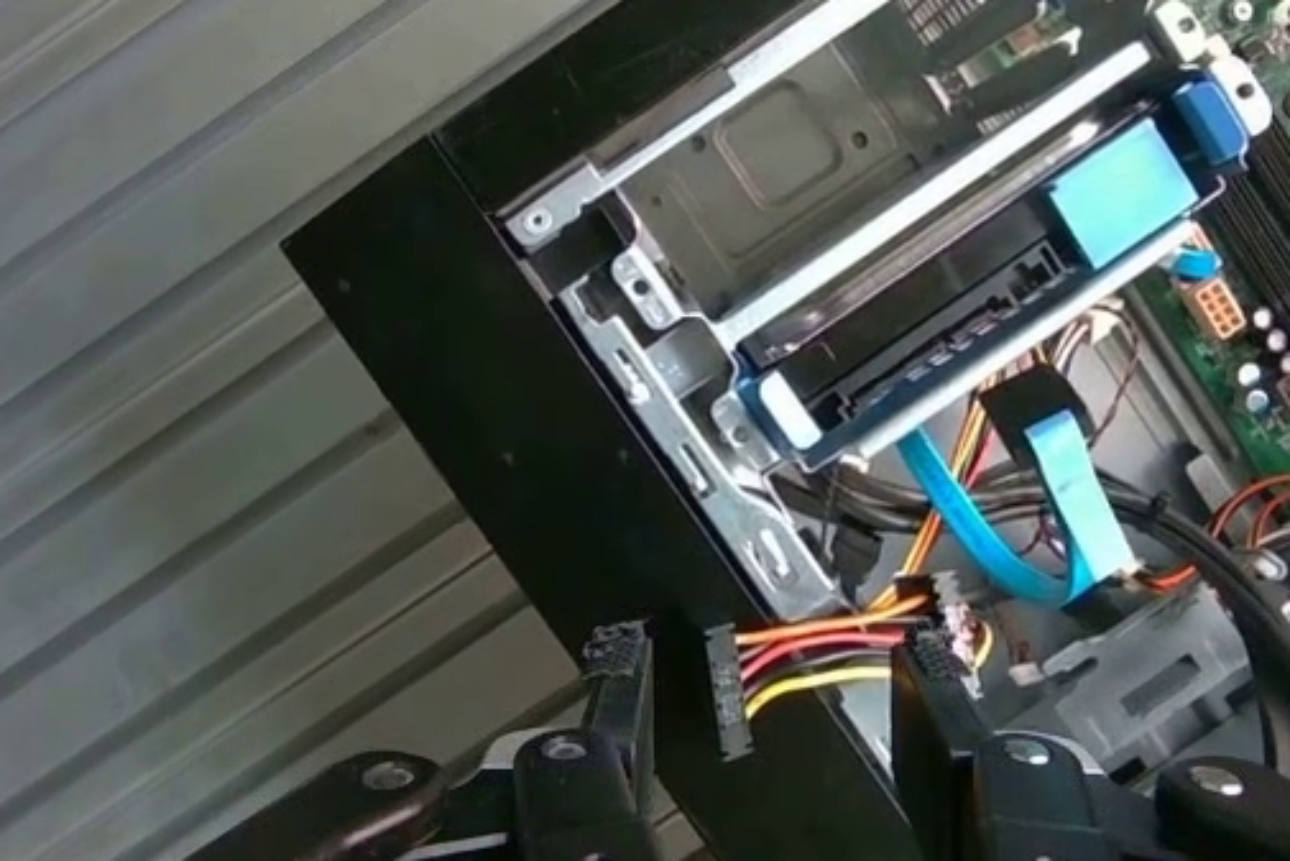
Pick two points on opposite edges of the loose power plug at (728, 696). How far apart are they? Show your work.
True size ≈ 2.4 cm
Edge pixels: (718, 628), (737, 756)
Size in the image = √((737 - 718)² + (756 - 628)²) = 129 px
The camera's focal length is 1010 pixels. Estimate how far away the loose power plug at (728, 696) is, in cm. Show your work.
Depth = focal length · true size / size in the image = 1010 · 2.4 / 129 = 18.8 cm
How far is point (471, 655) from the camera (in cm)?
37.2
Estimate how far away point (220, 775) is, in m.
0.371
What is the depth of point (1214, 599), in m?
0.315
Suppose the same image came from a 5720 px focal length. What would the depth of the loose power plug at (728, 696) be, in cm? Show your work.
Depth = focal length · true size / size in the image = 5720 · 2.4 / 129 = 106.4 cm
